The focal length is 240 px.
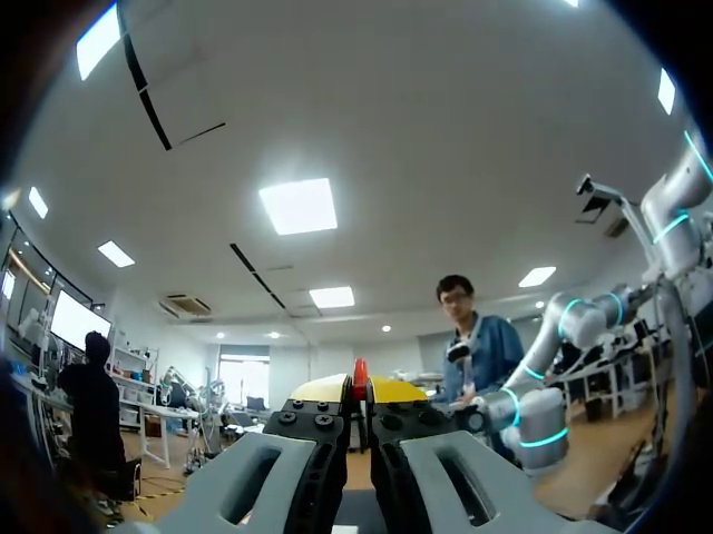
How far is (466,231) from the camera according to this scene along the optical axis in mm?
2416

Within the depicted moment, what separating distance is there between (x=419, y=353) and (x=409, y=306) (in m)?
1.73

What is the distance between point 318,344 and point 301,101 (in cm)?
500.5

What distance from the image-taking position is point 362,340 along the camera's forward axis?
5269 mm

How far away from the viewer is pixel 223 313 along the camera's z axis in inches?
147.24

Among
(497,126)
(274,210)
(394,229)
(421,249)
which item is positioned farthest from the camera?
(421,249)

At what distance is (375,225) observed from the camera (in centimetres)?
225.0

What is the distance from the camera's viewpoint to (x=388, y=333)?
492.3 centimetres

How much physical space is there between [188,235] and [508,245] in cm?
384.8

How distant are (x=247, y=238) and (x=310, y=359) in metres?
3.81

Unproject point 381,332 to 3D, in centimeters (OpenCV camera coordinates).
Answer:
(40.9, 119.3, 483.1)

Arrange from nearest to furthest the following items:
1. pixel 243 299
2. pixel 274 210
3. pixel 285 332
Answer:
pixel 274 210, pixel 243 299, pixel 285 332

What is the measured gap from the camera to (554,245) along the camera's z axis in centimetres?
273.0

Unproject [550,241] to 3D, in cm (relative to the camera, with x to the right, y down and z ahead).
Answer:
(279.8, -49.3, 264.9)

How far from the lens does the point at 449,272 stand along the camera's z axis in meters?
3.14

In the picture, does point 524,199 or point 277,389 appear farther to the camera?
point 277,389

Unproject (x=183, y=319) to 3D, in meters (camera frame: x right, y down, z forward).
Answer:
(-3.774, 0.946, 3.878)

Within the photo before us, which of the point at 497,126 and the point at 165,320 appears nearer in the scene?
the point at 497,126

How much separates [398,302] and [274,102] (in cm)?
333.3

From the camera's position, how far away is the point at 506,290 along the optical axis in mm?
3961

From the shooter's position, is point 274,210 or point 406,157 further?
point 274,210

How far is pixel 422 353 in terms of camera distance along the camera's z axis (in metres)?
5.10

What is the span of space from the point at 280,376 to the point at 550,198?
6.08m
